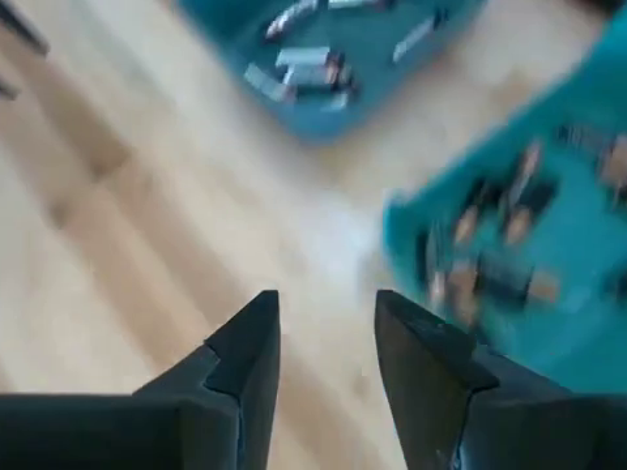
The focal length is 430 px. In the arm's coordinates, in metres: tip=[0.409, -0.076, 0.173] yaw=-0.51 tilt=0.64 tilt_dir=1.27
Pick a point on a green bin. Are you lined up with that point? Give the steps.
Green bin: at (574, 248)
Spot straight below the gripper: (341, 339)
Offset right in the image ≈ 0.147 m
Offset up in the image ≈ 0.053 m
Image right, in the arm's axes = (cos(yaw), sin(yaw)) = (cos(-0.51), sin(-0.51)) = (0.873, -0.488)
Image up, in the arm's axes = (-sin(yaw), cos(yaw)) = (0.488, 0.873)
Move = offset right × image right + offset up × image up = 0.147 × (0.873, -0.488) + 0.053 × (0.488, 0.873) = (0.154, -0.025) m
Target = tip + move = (0.409, -0.076) + (0.154, -0.025) = (0.563, -0.101) m
Length of the move = √(0.154² + (-0.025)²) = 0.156 m
Lined up (within 0.02 m)? 0.156 ≥ 0.02, so no
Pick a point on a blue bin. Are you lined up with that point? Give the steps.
Blue bin: at (346, 95)
Spot straight below the gripper: (341, 339)
Offset right in the image ≈ 0.011 m
Offset up in the image ≈ 0.167 m
Image right, in the arm's axes = (cos(yaw), sin(yaw)) = (cos(-0.51), sin(-0.51)) = (0.873, -0.488)
Image up, in the arm's axes = (-sin(yaw), cos(yaw)) = (0.488, 0.873)
Move = offset right × image right + offset up × image up = 0.011 × (0.873, -0.488) + 0.167 × (0.488, 0.873) = (0.091, 0.140) m
Target = tip + move = (0.409, -0.076) + (0.091, 0.140) = (0.500, 0.064) m
Length of the move = √(0.091² + 0.140²) = 0.167 m
Lined up (within 0.02 m)? 0.167 ≥ 0.02, so no
